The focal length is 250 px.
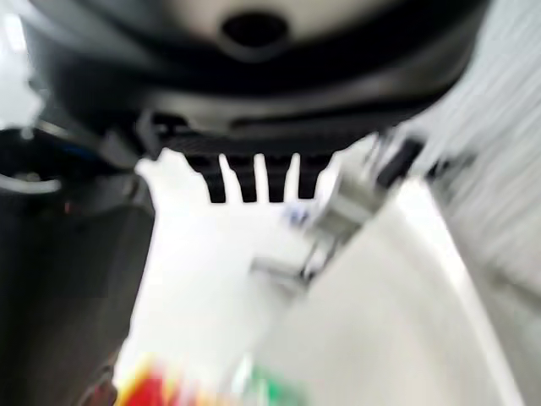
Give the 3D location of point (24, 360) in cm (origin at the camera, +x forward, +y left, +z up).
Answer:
(5.8, 5.6, -3.4)

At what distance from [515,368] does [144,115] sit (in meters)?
0.261

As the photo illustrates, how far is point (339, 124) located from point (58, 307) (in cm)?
8.0

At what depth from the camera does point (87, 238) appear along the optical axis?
0.061 meters

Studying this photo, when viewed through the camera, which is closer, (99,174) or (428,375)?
(99,174)

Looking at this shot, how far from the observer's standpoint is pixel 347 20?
1.74 inches

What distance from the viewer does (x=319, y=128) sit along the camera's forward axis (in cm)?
6.3

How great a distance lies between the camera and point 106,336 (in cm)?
7.4

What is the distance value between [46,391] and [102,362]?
0.014 m

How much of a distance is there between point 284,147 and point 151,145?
0.037m

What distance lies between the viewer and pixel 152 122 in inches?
2.53

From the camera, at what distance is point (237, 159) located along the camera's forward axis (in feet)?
0.352

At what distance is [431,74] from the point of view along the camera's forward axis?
0.171ft

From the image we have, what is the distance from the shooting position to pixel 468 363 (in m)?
0.185

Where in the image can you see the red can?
[148, 385]

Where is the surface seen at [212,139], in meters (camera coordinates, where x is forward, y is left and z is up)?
(0.071, 0.016, 0.020)

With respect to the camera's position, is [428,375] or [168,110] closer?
[168,110]

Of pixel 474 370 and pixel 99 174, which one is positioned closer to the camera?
pixel 99 174
